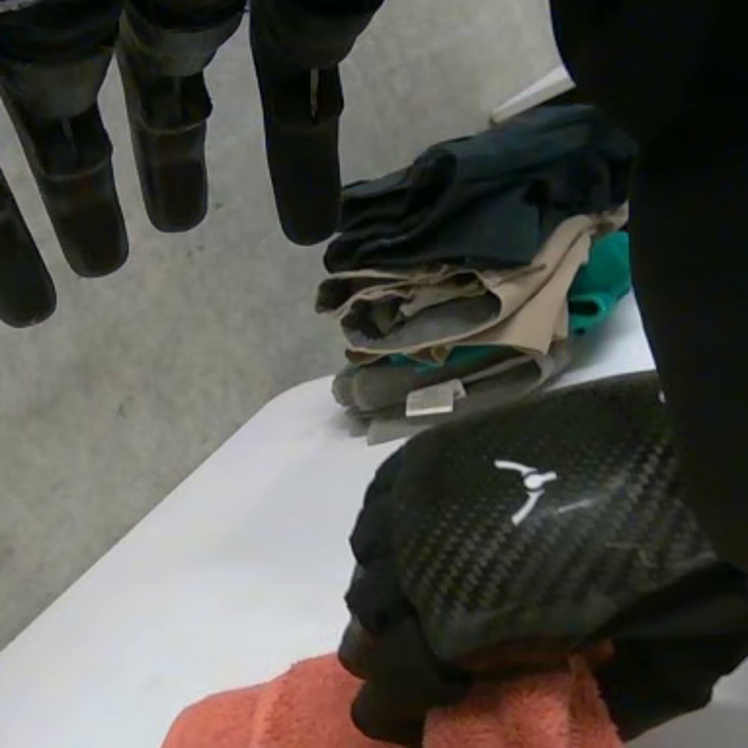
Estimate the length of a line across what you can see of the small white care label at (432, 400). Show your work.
Real span ~ 4.8 cm
Edge pixels: (407, 408), (463, 392)
Span in pixels = sqrt((463 - 407)**2 + (408 - 392)**2) = 58 px
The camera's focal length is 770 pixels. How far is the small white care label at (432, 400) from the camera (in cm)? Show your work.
Depth = focal length * real span / span in pixels = 770 * 4.8 / 58 = 63.7 cm
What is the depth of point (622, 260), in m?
0.587
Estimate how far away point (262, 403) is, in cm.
99.9
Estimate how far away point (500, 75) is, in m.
1.725
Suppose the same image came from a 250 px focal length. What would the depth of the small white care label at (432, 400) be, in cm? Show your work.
Depth = focal length * real span / span in pixels = 250 * 4.8 / 58 = 20.7 cm
